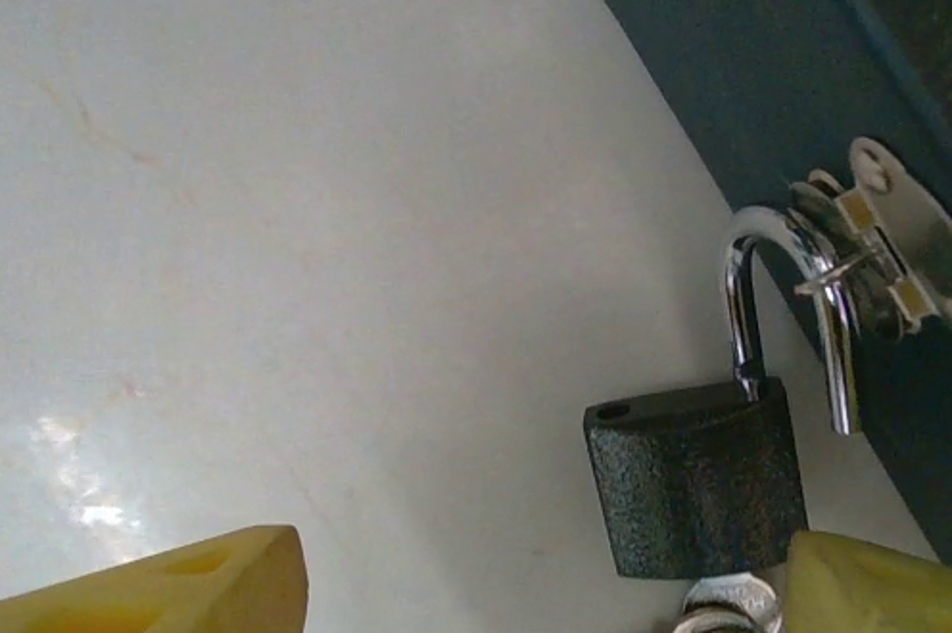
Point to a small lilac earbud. no small lilac earbud in view
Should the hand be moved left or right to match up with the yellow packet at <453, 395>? no yellow packet in view
How far apart are the fingertips and the tiny padlock? Roughly is fine. Write numbers in words. three centimetres
